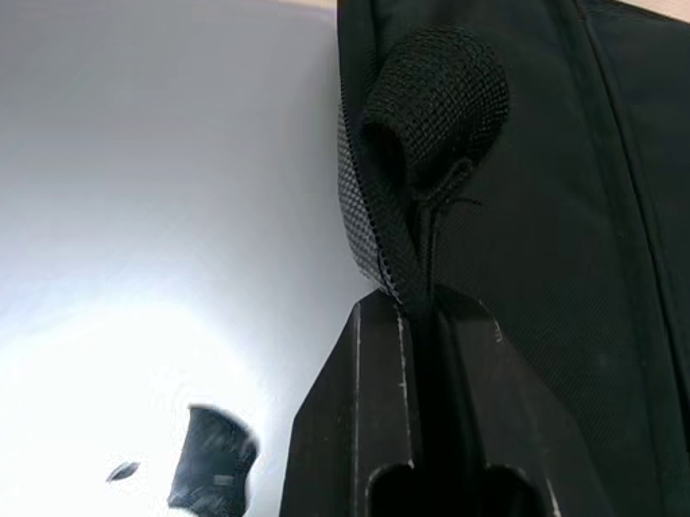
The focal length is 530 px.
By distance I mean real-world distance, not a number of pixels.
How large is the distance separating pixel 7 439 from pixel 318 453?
85 mm

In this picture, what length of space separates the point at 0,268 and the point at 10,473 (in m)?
0.05

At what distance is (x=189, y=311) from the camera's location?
124mm

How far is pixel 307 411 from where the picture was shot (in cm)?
6.4

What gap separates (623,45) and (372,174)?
0.18m

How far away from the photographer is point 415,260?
0.08 meters

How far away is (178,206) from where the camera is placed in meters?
0.14

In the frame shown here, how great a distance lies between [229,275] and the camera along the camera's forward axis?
0.422 ft

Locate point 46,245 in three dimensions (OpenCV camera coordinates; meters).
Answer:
(-0.074, -0.003, 0.132)

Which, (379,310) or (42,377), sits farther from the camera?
(42,377)

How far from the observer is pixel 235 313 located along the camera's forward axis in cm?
12.4

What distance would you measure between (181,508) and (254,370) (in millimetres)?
30

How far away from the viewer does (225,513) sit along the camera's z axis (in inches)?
4.06

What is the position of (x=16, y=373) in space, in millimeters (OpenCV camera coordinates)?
(-72, 25, 116)

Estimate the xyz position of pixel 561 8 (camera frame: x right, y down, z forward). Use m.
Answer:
(0.088, -0.102, 0.210)

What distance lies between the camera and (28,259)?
130mm

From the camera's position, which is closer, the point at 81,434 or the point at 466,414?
the point at 466,414

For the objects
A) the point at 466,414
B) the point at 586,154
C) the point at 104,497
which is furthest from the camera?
the point at 586,154

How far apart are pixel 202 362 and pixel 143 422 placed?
0.055 ft

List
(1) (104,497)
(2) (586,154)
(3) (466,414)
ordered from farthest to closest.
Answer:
(2) (586,154) → (1) (104,497) → (3) (466,414)

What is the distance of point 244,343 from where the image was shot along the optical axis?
4.74 inches

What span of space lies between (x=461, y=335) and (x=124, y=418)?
0.08 meters

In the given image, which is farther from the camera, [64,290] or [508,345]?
[64,290]
